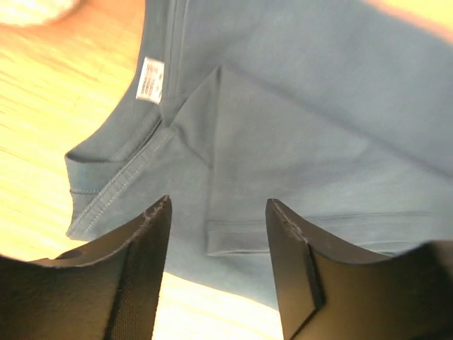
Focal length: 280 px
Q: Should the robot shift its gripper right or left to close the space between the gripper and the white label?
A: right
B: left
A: B: left
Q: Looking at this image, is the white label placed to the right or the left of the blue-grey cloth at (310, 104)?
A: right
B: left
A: B: left
